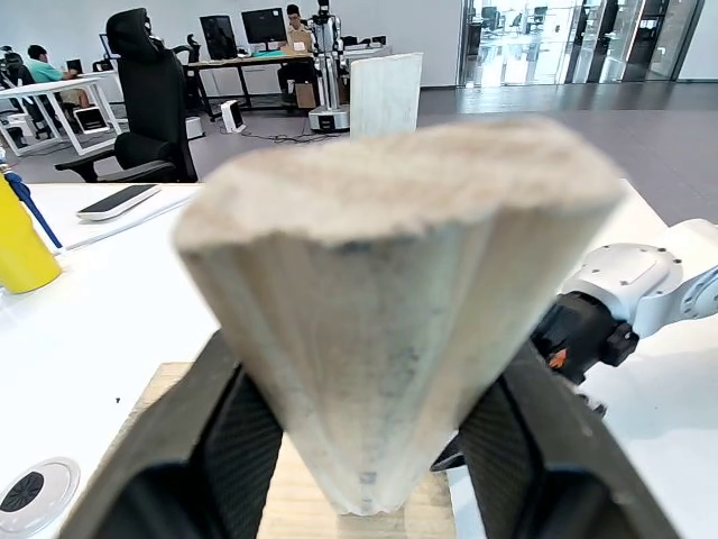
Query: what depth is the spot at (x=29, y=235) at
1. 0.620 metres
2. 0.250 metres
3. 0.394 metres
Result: 3. 0.394 metres
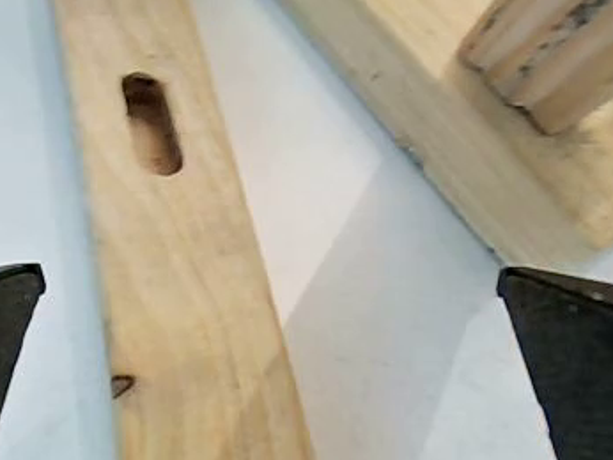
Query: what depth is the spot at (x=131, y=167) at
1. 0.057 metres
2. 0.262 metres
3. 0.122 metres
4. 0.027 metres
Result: 3. 0.122 metres
